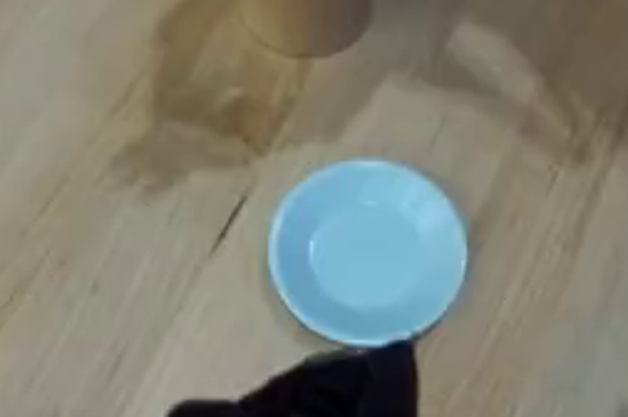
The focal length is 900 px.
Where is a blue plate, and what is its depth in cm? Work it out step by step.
Pixel: (368, 229)
Edge pixels: (269, 254), (465, 254)
Size in the image = 465 - 269 = 196 px
Actual size: about 7.8 cm
Distance from the camera = focal length * actual size / size in the image = 900 * 7.8 / 196 = 35.8 cm
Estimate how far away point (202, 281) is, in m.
0.361
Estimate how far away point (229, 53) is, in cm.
39.4
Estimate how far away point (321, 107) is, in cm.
39.0
